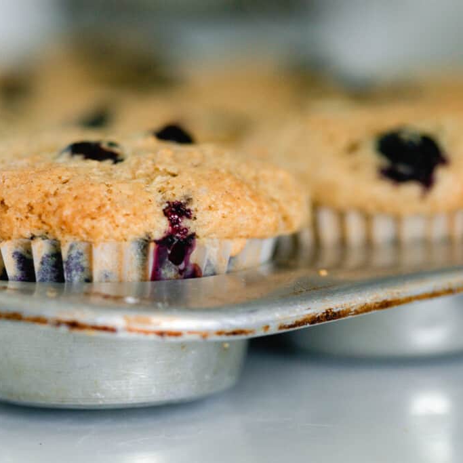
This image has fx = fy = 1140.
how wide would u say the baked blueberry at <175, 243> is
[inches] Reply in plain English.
0.3 inches, roughly.
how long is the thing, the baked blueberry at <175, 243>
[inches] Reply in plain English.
I'd say 0.6 inches.
